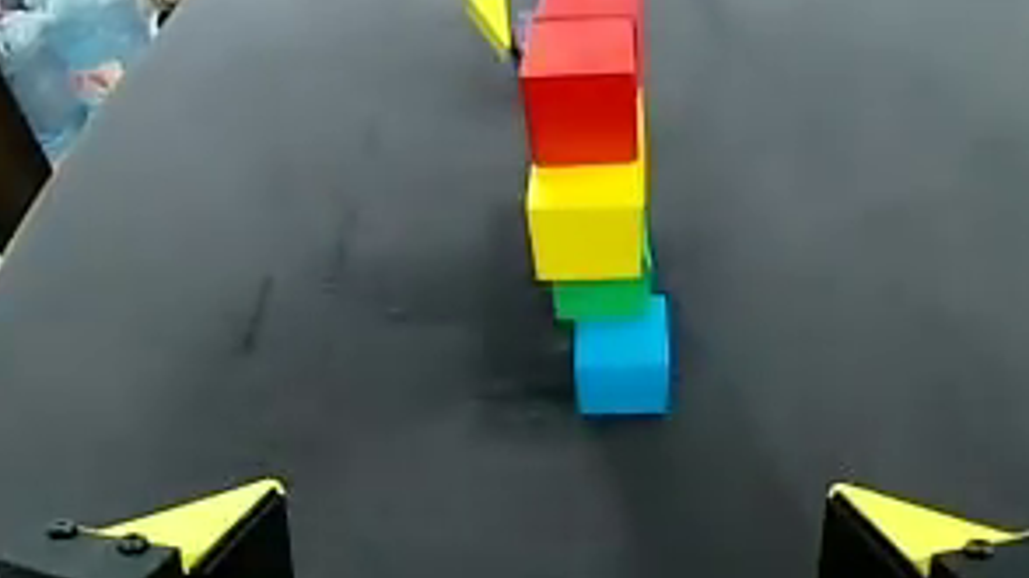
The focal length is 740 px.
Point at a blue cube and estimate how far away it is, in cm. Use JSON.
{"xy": [624, 359], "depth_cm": 22.9}
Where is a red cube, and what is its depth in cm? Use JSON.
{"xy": [575, 71], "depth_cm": 18.9}
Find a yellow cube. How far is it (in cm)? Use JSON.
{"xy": [582, 211], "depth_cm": 19.6}
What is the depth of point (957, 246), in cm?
29.0
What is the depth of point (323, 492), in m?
0.233
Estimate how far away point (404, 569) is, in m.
0.211
